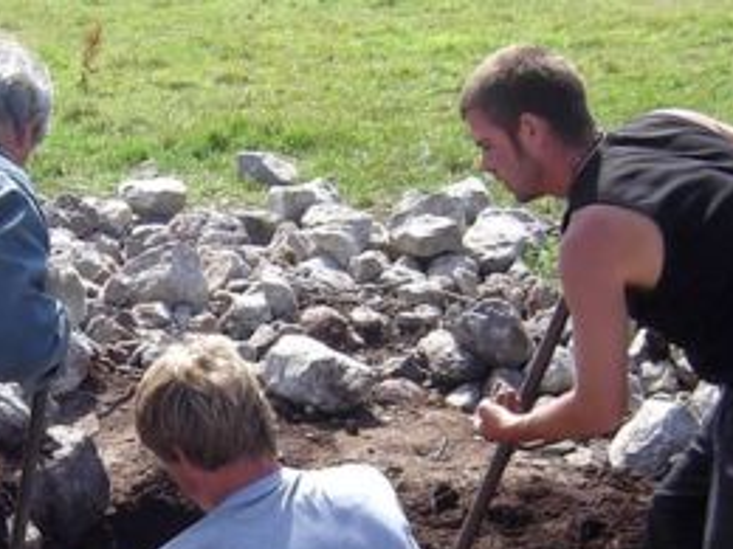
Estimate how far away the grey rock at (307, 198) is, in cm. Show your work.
Endpoints: (266, 206), (339, 195)
Actual size ≈ 34.4 cm
Size in pixels = √((339 − 266)² + (206 − 195)²) = 74 px
Focal length ≈ 2110 px
Depth = focal length × actual size / size in pixels = 2110 × 34.4 / 74 = 980.9 cm
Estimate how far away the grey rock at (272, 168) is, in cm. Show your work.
Endpoints: (235, 166), (299, 172)
Actual size ≈ 32.8 cm
Size in pixels = √((299 − 235)² + (172 − 166)²) = 64 px
Depth = focal length × actual size / size in pixels = 2110 × 32.8 / 64 = 1081.4 cm
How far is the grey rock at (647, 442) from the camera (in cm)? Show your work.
Endpoints: (684, 402), (623, 472)
Actual size ≈ 30.9 cm
Size in pixels = √((684 − 623)² + (472 − 402)²) = 93 px
Depth = focal length × actual size / size in pixels = 2110 × 30.9 / 93 = 701.1 cm
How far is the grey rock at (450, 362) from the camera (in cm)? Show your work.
Endpoints: (421, 337), (468, 384)
Actual size ≈ 25.2 cm
Size in pixels = √((468 − 421)² + (384 − 337)²) = 66 px
Depth = focal length × actual size / size in pixels = 2110 × 25.2 / 66 = 805.6 cm
